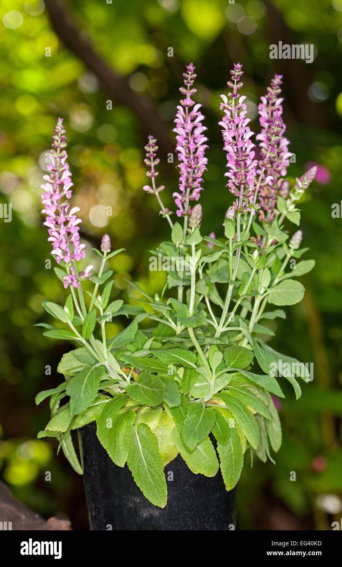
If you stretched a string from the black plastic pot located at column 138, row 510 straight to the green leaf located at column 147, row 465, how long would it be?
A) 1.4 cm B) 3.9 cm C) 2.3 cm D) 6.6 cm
D)
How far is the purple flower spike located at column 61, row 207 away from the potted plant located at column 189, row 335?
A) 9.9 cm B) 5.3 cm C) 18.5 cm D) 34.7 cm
C)
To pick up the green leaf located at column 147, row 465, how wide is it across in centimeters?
3.3 cm
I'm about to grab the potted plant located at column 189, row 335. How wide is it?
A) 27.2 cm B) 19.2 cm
A)
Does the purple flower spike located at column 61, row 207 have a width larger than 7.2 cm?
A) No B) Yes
A)
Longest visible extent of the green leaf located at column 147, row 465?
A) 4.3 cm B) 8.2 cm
B)
